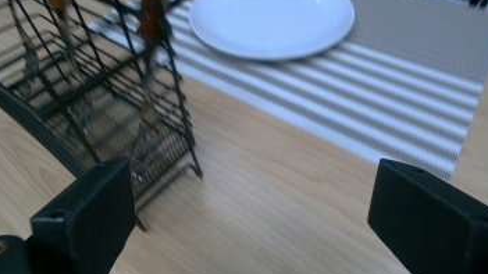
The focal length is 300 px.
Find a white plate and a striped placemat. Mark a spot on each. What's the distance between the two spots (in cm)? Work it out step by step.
White plate: at (257, 25), depth ≈ 37.7 cm
Striped placemat: at (381, 95), depth ≈ 29.9 cm
Difference across the image ≈ 15.4 cm
Depth difference = 37.7 − 29.9 = 7.8 cm
Total distance = √(difference across the image² + depth difference²) = √(15.4² + 7.8²) = 17.3 cm
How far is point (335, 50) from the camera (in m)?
0.345
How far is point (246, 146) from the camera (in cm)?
27.3
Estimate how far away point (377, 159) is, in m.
0.255
